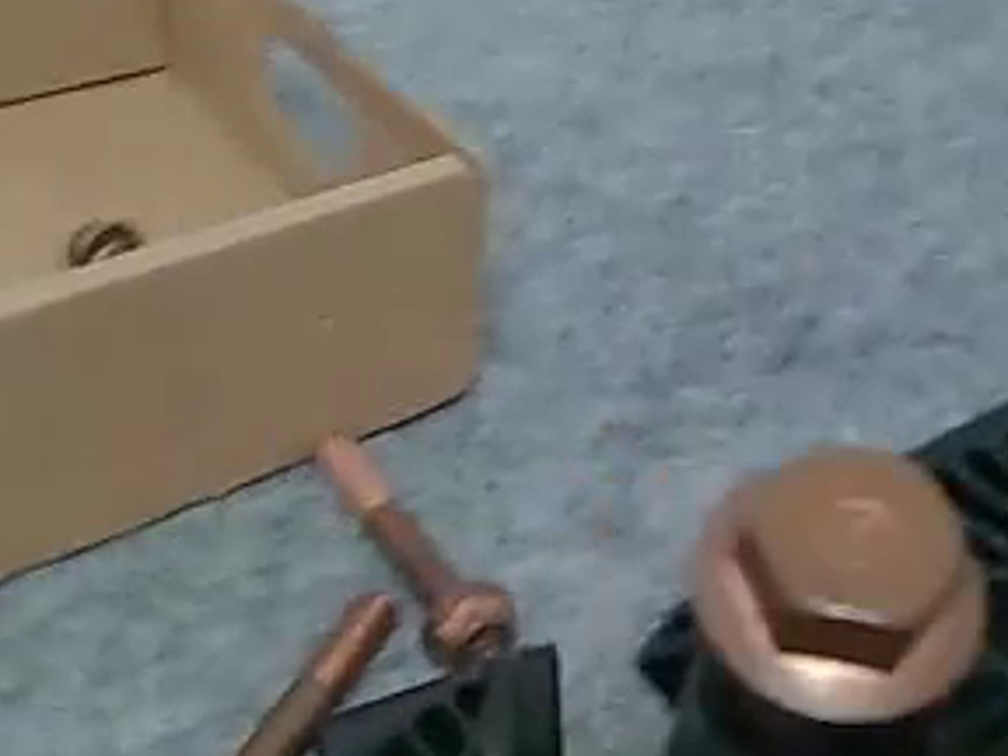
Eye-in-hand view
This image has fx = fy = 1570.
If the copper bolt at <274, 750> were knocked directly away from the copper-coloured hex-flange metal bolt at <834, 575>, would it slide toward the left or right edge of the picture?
Left
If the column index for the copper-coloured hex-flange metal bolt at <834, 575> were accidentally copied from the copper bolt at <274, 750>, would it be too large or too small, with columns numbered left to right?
Too small
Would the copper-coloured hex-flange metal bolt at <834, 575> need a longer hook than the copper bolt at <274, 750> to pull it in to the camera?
No
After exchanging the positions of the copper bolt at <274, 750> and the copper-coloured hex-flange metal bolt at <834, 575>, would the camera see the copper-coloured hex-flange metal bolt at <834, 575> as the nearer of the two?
No
